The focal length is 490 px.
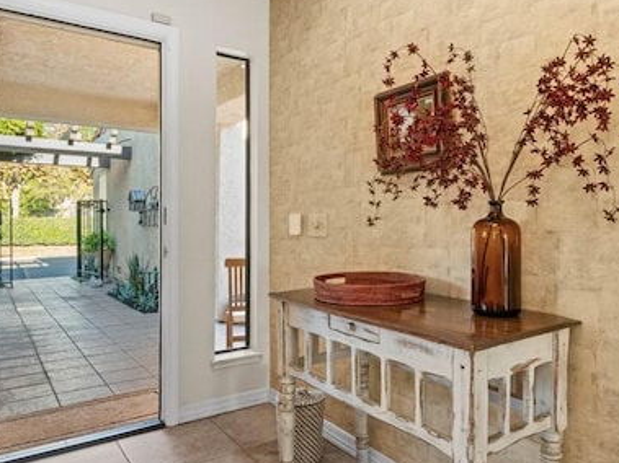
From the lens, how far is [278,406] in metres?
2.05

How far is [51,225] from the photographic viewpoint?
11.1 m

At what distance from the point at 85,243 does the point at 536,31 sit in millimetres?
10583

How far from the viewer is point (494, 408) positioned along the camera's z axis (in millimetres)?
1659

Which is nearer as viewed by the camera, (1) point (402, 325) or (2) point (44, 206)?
(1) point (402, 325)

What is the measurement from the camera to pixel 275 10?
9.92 ft

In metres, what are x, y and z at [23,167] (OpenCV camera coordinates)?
(-5.67, -1.31, 10.45)

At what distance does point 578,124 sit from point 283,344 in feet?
4.39

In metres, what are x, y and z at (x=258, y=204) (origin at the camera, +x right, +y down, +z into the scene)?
(-0.30, -0.17, 3.09)

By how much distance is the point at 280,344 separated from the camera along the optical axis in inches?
80.2

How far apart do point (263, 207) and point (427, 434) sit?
196cm

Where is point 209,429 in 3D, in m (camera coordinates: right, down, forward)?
(-0.53, 1.07, 2.76)

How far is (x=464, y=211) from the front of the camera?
1.80 metres

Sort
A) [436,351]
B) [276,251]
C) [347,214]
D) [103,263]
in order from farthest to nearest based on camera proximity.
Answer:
[103,263], [276,251], [347,214], [436,351]

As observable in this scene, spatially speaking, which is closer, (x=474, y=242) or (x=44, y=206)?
(x=474, y=242)

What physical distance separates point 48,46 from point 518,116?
406 cm

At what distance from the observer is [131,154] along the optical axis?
29.1ft

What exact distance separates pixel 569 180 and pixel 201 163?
204cm

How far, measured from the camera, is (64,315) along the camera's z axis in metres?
6.57

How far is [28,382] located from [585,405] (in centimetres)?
375

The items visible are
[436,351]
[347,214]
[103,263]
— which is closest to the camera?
[436,351]

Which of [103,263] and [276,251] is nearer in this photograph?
[276,251]

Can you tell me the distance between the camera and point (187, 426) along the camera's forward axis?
2.81m
